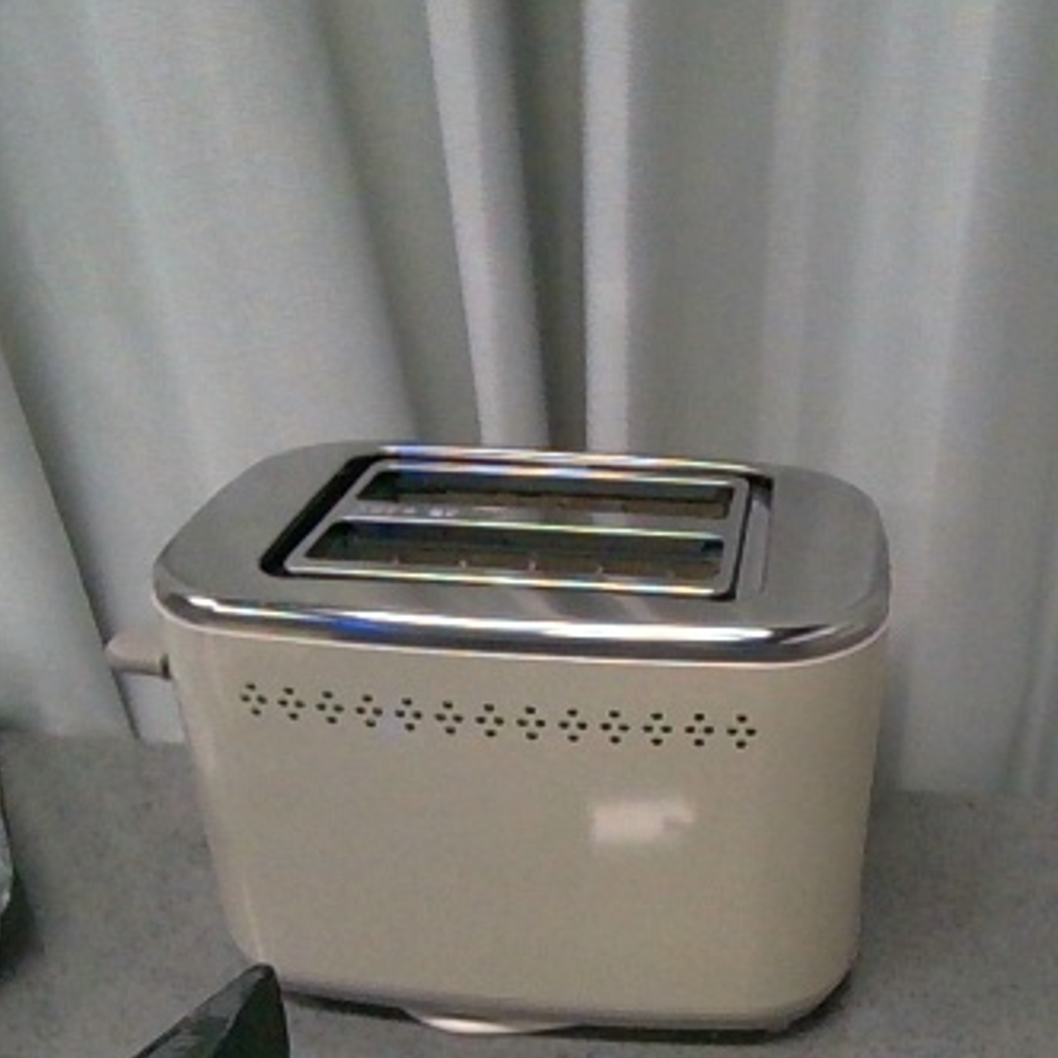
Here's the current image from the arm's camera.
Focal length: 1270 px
Input: how wide the toaster at 524,737 is (millimetres)? Return JSON.
Output: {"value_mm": 234}
Input: Quick one: depth of the toaster at 524,737 (millimetres)? Return JSON.
Output: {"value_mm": 406}
